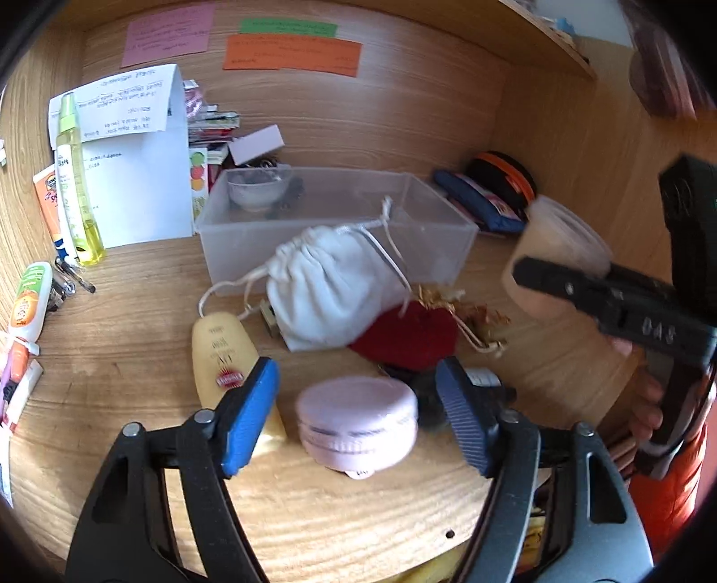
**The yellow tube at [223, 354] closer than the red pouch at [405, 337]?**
yes

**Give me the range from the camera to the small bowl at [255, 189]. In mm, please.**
315 millimetres

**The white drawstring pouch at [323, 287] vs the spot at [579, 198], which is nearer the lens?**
the white drawstring pouch at [323, 287]

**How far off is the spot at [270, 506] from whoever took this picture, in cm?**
11.5 centimetres

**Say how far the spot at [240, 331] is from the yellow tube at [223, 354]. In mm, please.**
25 millimetres

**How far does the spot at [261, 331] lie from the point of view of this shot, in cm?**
21.1 centimetres

